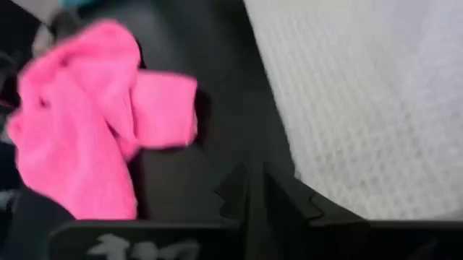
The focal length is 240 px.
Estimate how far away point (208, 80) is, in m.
0.218
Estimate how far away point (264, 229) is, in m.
0.158
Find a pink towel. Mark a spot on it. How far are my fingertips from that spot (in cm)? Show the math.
Where the fingertips would meet: at (254, 171), depth ≈ 10.9 cm
Pink towel: at (103, 107), depth ≈ 22.3 cm
Ahead = object depth - fingertip depth = 22.3 - 10.9 = 11.4 cm
Right of the fingertips ≈ -13.3 cm
Down from the fingertips ≈ -4.1 cm
Total distance = √(ahead² + right² + down²) = √(11.4² + (-13.3)² + (-4.1)²) = 18.0 cm
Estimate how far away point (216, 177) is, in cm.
18.4
